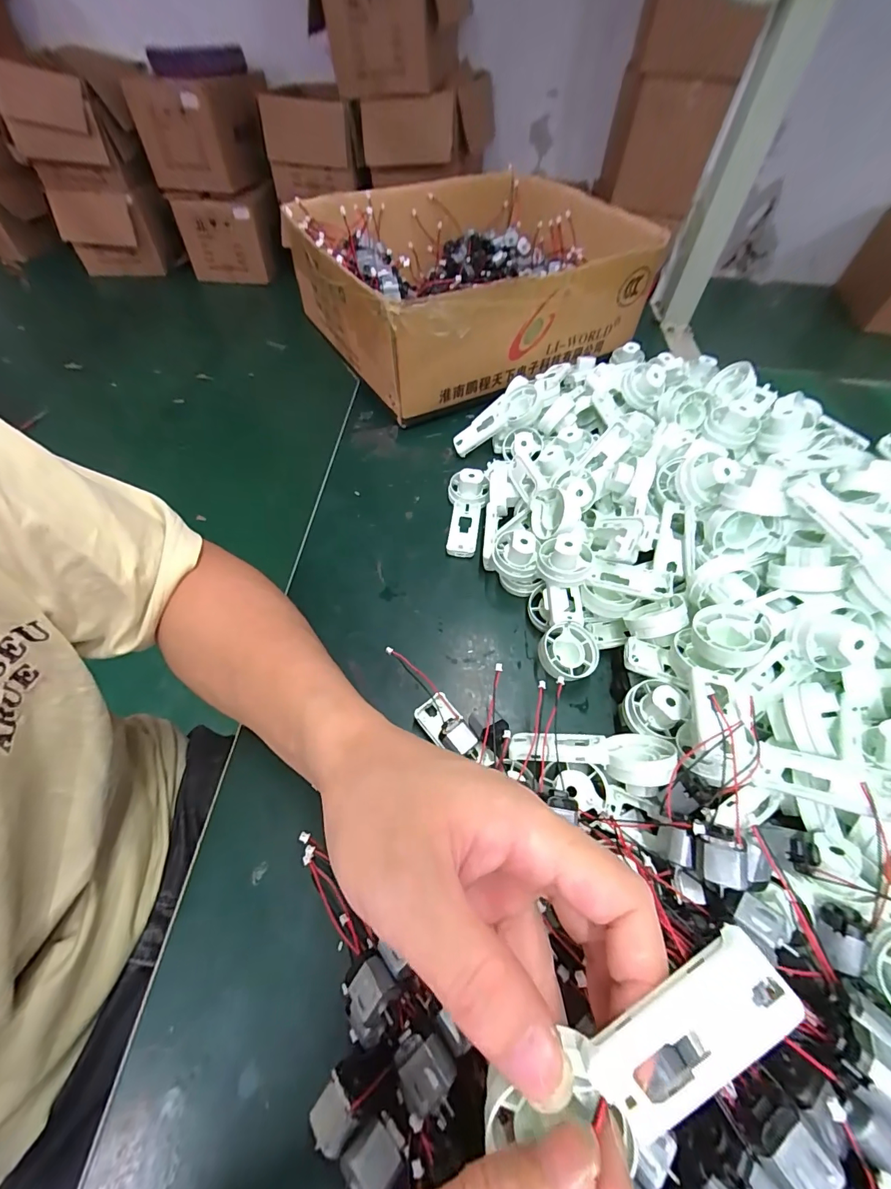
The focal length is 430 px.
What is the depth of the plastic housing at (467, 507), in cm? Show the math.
Endpoints: (470, 468), (460, 558)
Real size ≈ 8.2 cm
Size in the image = √((470 − 460)² + (558 − 468)²) = 91 px
Depth = focal length × real size / size in the image = 430 × 8.2 / 91 = 38.7 cm
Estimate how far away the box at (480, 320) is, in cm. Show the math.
Endpoints: (299, 293), (670, 242)
Real size ≈ 47.7 cm
Size in the image = √((670 − 299)² + (293 − 242)²) = 374 px
Depth = focal length × real size / size in the image = 430 × 47.7 / 374 = 54.8 cm
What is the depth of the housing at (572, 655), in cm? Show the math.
Endpoints: (537, 651), (599, 651)
Real size ≈ 4.4 cm
Size in the image = 599 − 537 = 62 px
Depth = focal length × real size / size in the image = 430 × 4.4 / 62 = 30.5 cm
